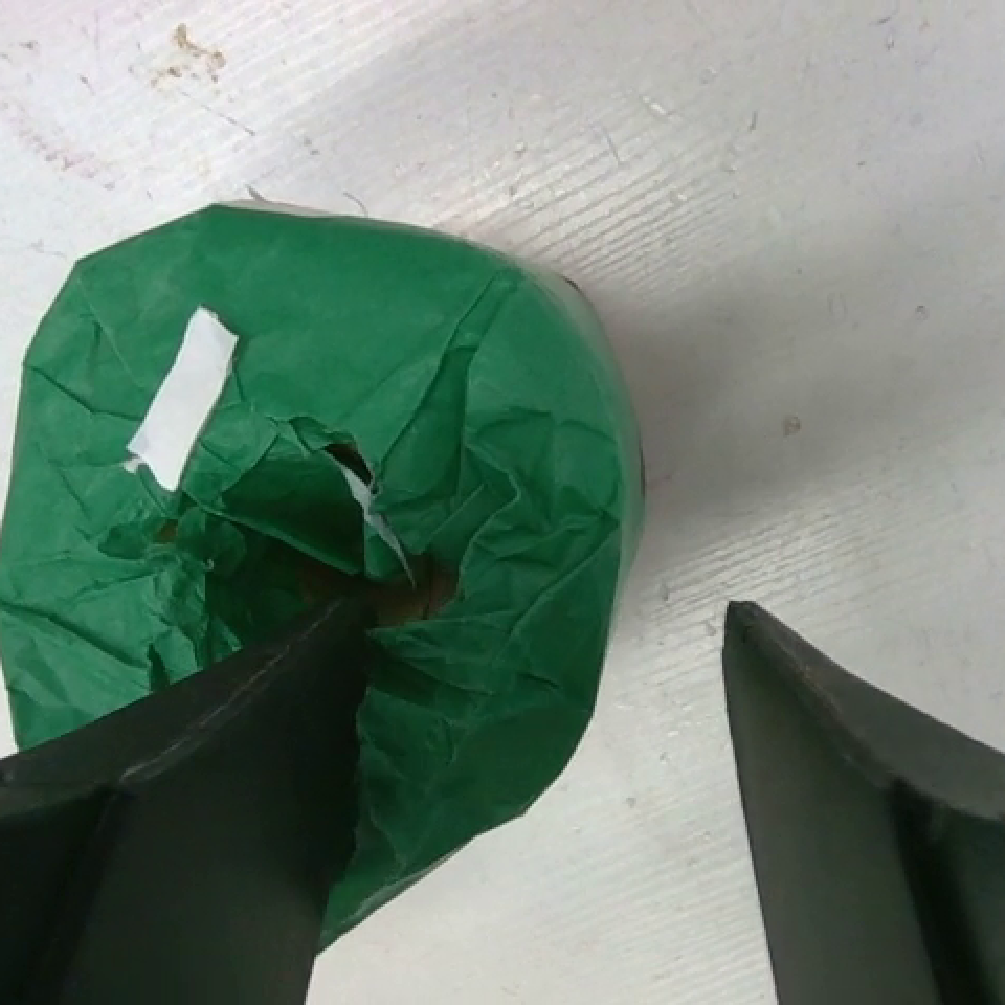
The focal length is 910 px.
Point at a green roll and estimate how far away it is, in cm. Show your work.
Position in the image: (411, 451)
Opposite edges: (8, 487), (604, 645)
Span in pixels = √((604 - 8)² + (645 - 487)²) = 617 px
Real span ≈ 9.2 cm
Depth = focal length × real span / span in pixels = 910 × 9.2 / 617 = 13.6 cm
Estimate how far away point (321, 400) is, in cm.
12.7
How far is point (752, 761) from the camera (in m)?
0.124
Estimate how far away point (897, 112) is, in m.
0.221
